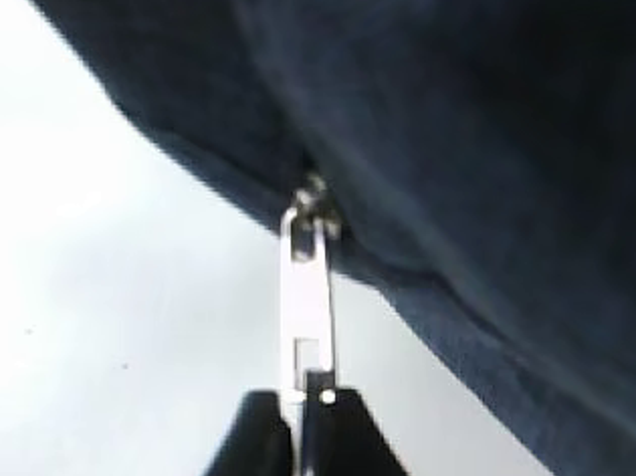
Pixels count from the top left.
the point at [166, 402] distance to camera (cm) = 20.9
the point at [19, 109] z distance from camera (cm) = 25.0
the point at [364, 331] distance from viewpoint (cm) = 19.8
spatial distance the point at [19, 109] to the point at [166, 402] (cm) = 9.0
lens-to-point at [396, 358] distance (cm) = 19.4
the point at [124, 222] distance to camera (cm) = 22.7
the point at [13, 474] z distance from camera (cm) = 21.5
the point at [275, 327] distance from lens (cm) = 20.6
